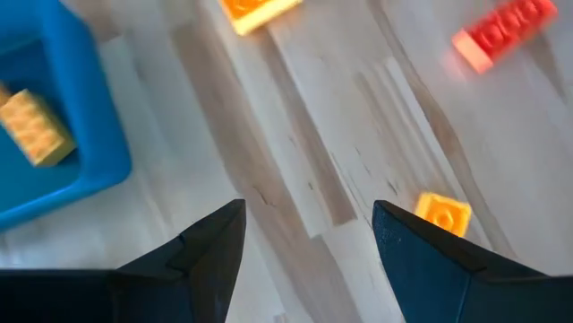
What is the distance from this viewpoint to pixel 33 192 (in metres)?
0.273

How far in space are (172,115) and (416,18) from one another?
0.770 ft

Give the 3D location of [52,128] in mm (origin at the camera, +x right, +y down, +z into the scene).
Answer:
(-209, -31, 254)

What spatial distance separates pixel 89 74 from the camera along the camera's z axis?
0.810 ft

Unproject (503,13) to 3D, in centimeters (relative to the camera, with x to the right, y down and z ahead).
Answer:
(16.8, -11.7, 22.4)

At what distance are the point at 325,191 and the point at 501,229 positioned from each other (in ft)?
0.481

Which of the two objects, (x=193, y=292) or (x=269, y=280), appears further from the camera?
(x=269, y=280)

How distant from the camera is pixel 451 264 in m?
0.064

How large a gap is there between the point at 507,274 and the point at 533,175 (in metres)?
0.237

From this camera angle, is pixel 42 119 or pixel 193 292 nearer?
pixel 193 292

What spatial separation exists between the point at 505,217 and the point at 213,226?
252 mm

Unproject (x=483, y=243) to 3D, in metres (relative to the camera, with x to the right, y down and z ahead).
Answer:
(0.159, 0.065, 0.235)

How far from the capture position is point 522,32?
22.1cm

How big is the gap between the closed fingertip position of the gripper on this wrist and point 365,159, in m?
0.151

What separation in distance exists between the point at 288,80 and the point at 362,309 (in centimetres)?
20.5

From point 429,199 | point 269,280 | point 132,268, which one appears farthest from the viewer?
point 269,280

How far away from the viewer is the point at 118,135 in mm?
257

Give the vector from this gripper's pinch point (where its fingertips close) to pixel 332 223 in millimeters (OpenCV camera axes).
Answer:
(27, 31, 137)

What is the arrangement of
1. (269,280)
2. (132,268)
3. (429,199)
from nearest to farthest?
(132,268) < (429,199) < (269,280)

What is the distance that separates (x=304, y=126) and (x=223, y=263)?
18.8cm

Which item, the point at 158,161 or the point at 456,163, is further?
the point at 158,161

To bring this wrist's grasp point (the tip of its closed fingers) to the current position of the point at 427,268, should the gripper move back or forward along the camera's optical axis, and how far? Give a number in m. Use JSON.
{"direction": "back", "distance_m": 0.037}

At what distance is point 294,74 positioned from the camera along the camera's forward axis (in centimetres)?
25.8

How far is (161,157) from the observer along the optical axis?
0.868ft

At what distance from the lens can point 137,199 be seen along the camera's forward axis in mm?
264

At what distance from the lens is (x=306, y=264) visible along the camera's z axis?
9.72 inches

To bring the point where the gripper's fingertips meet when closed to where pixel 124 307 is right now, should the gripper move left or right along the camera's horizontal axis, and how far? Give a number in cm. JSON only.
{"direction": "left", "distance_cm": 3.2}
